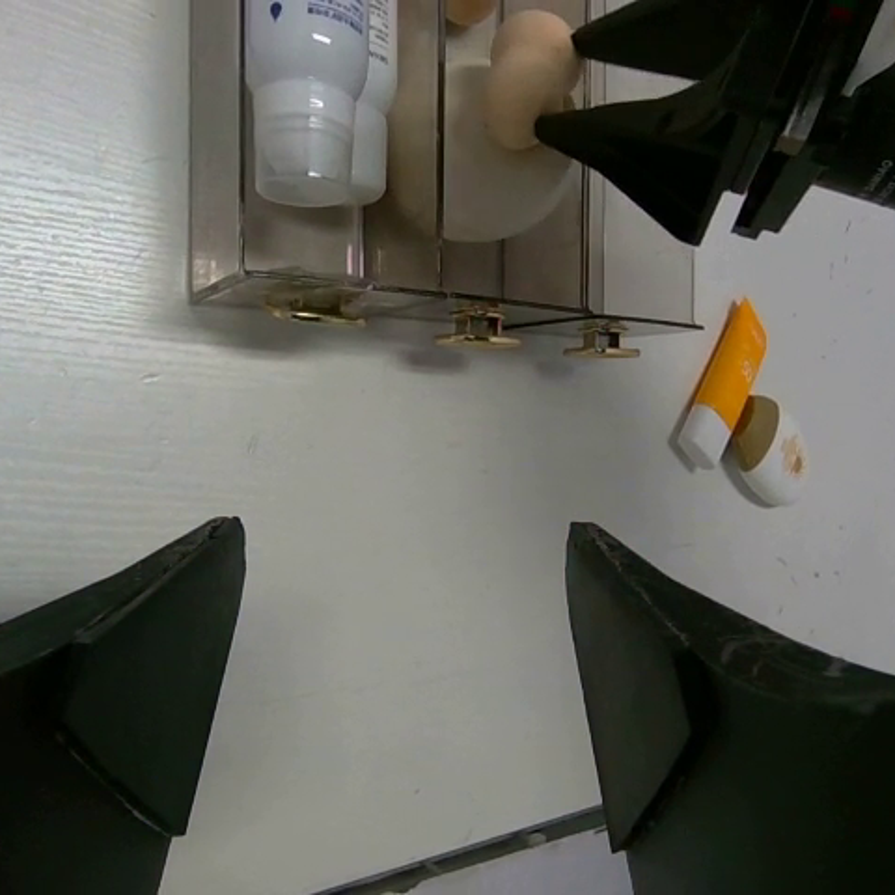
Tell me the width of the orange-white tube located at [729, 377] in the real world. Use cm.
3.2 centimeters
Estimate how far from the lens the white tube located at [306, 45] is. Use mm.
230 millimeters
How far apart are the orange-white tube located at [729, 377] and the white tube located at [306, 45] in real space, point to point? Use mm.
338 millimeters
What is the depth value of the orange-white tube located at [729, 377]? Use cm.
46.4 centimeters
